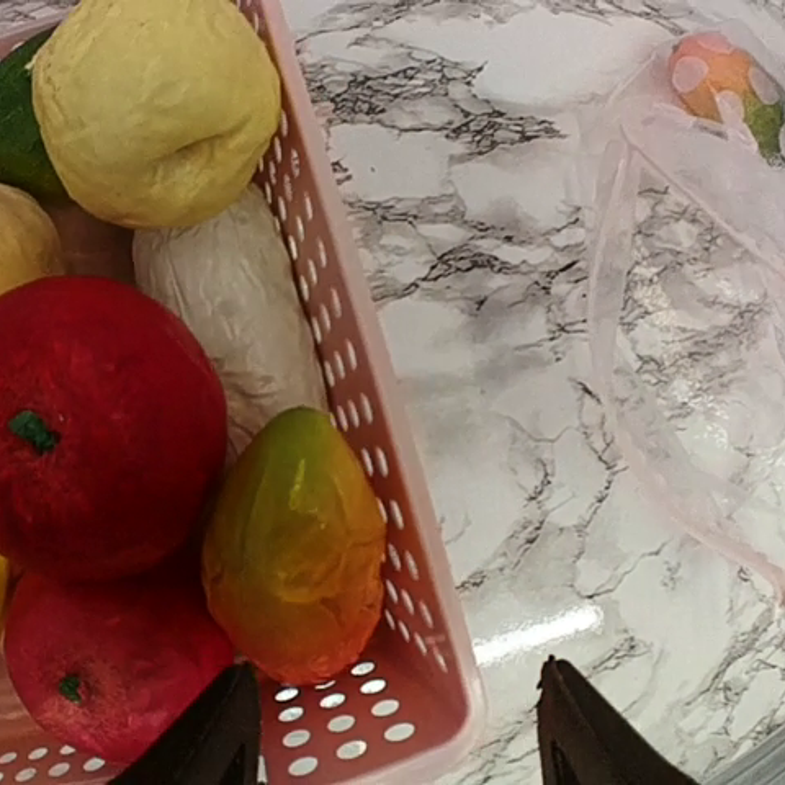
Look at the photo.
Can you estimate how wide the mango near <296, 532> actually is? about 4 cm
Who's closer to the camera, the pink basket near <399, 718> or the mango near <296, 532>? the mango
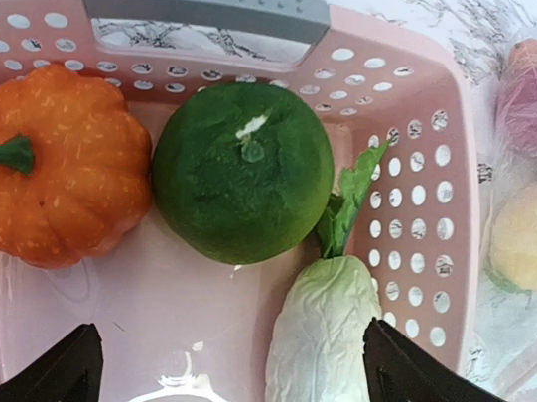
Can you estimate how wide the green fruit near <244, 161> actually is? about 7 cm
Who's closer to the camera, the pink basket near <176, 313> or the orange pumpkin near <55, 186>? the orange pumpkin
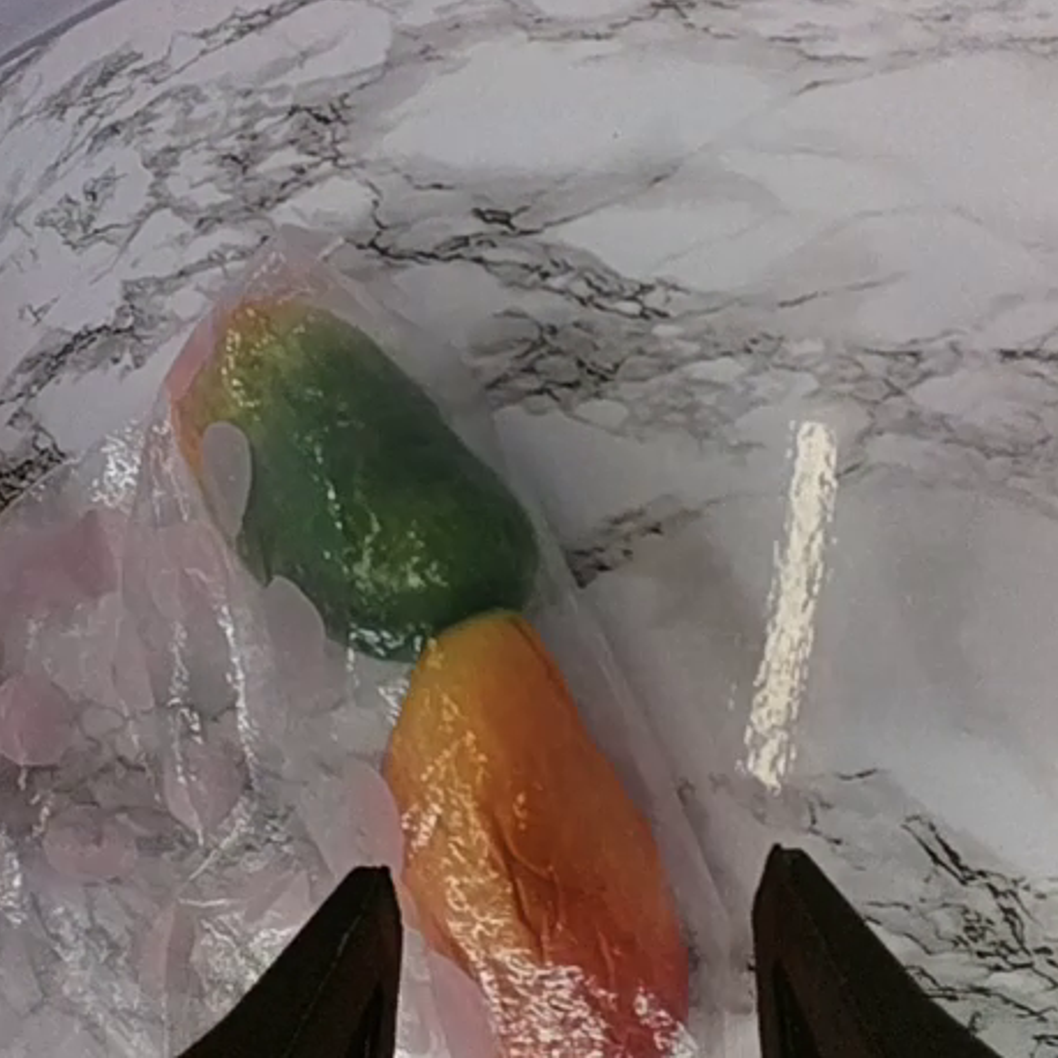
Who's closer to the camera, the green fruit near <375, 509> or the mango near <534, 874>? the mango
